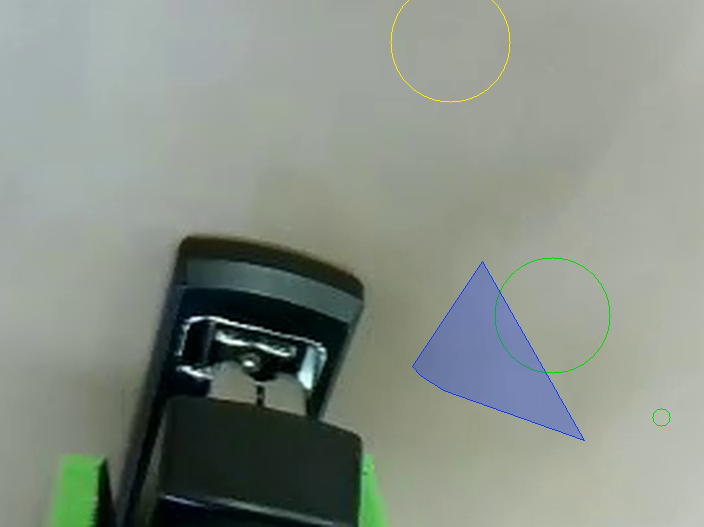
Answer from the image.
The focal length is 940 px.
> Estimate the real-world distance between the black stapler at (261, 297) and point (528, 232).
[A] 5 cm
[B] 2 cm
[A]
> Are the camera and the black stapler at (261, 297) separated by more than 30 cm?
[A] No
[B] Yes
[A]
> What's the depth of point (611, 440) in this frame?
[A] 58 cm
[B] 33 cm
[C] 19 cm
[C]
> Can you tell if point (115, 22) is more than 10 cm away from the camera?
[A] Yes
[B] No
[A]
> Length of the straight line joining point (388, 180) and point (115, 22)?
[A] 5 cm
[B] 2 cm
[A]
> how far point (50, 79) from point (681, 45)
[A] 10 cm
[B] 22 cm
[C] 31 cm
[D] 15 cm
[A]
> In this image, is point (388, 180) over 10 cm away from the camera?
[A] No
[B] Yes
[B]
